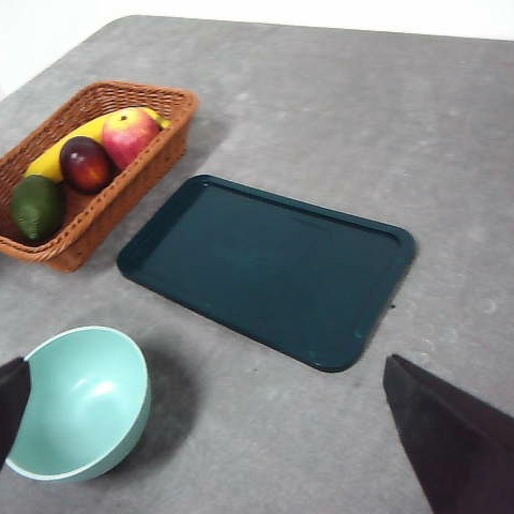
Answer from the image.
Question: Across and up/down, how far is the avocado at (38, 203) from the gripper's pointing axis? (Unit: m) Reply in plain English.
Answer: To center the avocado at (38, 203) on the tool axis, the gripper moves 0.181 meters to the left and 0.064 meters down.

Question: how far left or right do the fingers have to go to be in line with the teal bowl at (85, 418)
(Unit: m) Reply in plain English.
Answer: Compared with the fingertips, the teal bowl at (85, 418) sits off to the side by 0.101 meters to the left.

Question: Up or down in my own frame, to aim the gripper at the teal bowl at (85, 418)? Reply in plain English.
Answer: In the gripper's own frame, pointing straight at the teal bowl at (85, 418) requires the gripper to move down.

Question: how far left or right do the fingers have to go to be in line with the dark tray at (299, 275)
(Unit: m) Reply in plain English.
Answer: Compared with the fingertips, the dark tray at (299, 275) sits off to the side by 0.086 meters to the right.

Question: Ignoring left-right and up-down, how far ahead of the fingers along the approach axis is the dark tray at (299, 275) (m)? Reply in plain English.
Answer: Projected onto the approach axis, the distance from the fingertips to the dark tray at (299, 275) comes to 0.306 meters.

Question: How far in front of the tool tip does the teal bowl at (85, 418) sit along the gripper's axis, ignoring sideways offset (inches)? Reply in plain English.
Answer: The forward distance from the fingertips along the gripper's axis to the teal bowl at (85, 418) is 8.8 inches.

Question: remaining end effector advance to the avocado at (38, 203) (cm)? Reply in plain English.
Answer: In the gripper's forward direction, the gap from the tips to the avocado at (38, 203) measures 40.0 centimeters.

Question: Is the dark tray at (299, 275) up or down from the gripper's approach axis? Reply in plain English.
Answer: For pointing at the dark tray at (299, 275), the required vertical shift in the end effector's frame is down.

